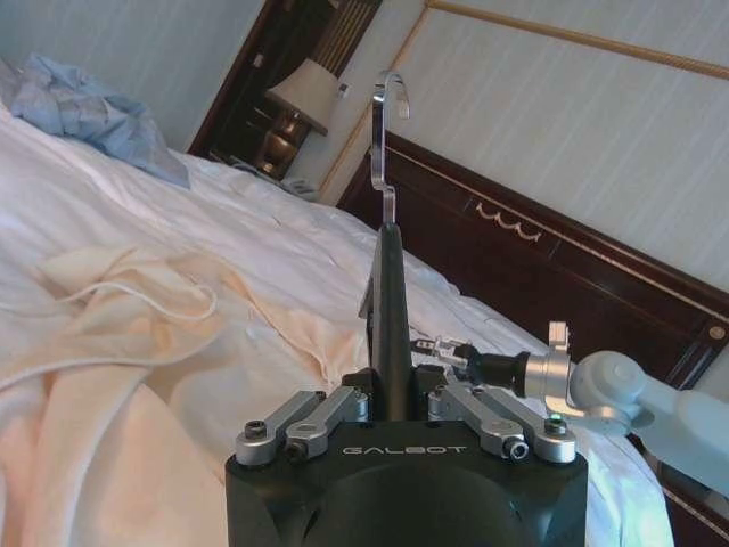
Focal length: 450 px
**Question:** What's the spatial distance between point (639, 302) and point (21, 521)?
A: 49 in B: 78 in
**Answer:** B: 78 in

**Question:** What's the spatial distance between point (62, 393) and point (578, 334)?
A: 42 in B: 76 in
**Answer:** B: 76 in

**Question:** What's the spatial distance between point (580, 33) and point (82, 267)?
A: 209 in B: 96 in C: 44 in
**Answer:** B: 96 in

**Question:** Measure how much further back point (578, 334) is relative to point (146, 358).
A: 32 in B: 60 in
**Answer:** B: 60 in

